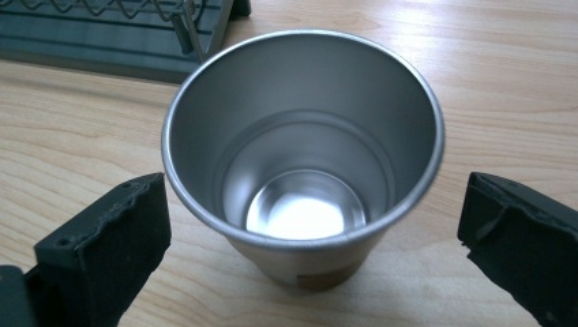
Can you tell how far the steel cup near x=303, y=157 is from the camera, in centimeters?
Estimated at 14.7 cm.
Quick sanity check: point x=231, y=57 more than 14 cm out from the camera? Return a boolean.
false
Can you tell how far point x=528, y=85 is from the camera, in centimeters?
About 19.4 cm.
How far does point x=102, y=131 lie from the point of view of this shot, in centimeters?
I'd say 20.2 cm.
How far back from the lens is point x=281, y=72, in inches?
Around 4.4 in.
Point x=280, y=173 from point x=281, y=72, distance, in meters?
Best guess: 0.057 m.
